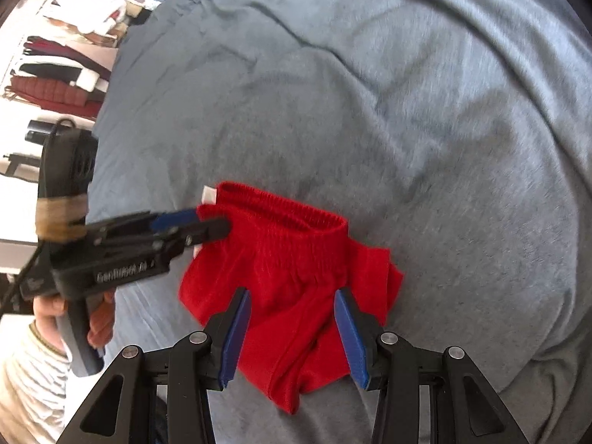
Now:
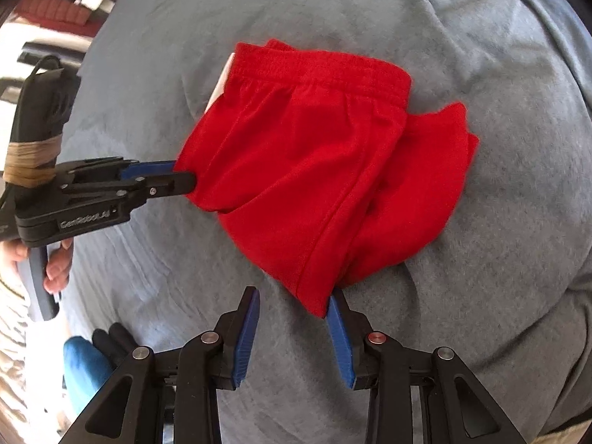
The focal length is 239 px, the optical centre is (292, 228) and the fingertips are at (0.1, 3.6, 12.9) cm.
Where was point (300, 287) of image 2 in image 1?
[270, 392]
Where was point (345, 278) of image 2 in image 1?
[301, 391]
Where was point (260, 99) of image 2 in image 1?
[233, 260]
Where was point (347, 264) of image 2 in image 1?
[300, 384]
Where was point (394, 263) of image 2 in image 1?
[336, 378]
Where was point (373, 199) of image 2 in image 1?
[316, 339]
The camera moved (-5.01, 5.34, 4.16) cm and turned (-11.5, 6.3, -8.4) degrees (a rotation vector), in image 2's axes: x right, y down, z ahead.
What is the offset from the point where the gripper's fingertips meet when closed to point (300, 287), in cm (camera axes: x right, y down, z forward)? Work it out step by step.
Same point in image 1: (270, 392)
Lens distortion: too large to triangulate
Depth ≈ 11.9 cm
Right of the camera = (x − centre x) × depth / focal length = (300 − 292) × 11.9 / 239 = 0.4 cm
Down from the camera = (y − centre y) × depth / focal length = (287 − 228) × 11.9 / 239 = 2.9 cm
From the fingertips = (right, down, depth) − fingertips = (0.4, 2.9, 11.9) − (0.1, 3.6, 12.9) = (0.3, -0.7, -1.0) cm
Between the fingers? yes
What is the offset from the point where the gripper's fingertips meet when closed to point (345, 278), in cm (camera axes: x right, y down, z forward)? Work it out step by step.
Same point in image 1: (301, 391)
Lens distortion: large, but it mostly cancels out here
Corrected for the turn = (301, 391) rotated by (11.5, -6.3, 8.4) degrees = (257, 327)
Disparity in x = 257 − 345 = -88 px
Pixels from centre = 257 − 292 = -35 px
Depth = (focal length × move right − pixels from centre × move ahead) / disparity = (239 × (-5.01) − (-35) × 4.16) / (-88) = (-1197.39 − (-145.6)) / (-88) = -1051.79 / (-88) = 12.0 cm
Right of the camera = (x − centre x) × depth / focal length = (345 − 292) × 12.0 / 239 = 2.7 cm
Down from the camera = (y − centre y) × depth / focal length = (278 − 228) × 12.0 / 239 = 2.5 cm
From the fingertips = (right, down, depth) − fingertips = (2.7, 2.5, 12.0) − (0.1, 3.6, 12.9) = (2.6, -1.1, -0.9) cm
Between the fingers? maybe
